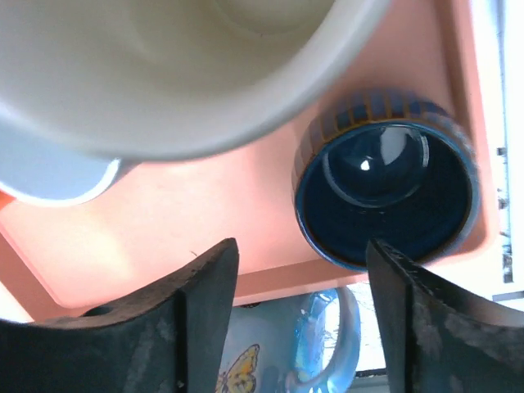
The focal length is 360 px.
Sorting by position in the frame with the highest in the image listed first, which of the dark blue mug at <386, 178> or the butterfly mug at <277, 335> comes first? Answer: the dark blue mug
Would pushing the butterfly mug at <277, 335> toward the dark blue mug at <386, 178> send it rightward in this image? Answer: yes
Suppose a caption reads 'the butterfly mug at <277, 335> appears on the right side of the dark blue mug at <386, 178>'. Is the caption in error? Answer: yes
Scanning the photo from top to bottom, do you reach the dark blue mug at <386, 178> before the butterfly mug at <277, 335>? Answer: yes
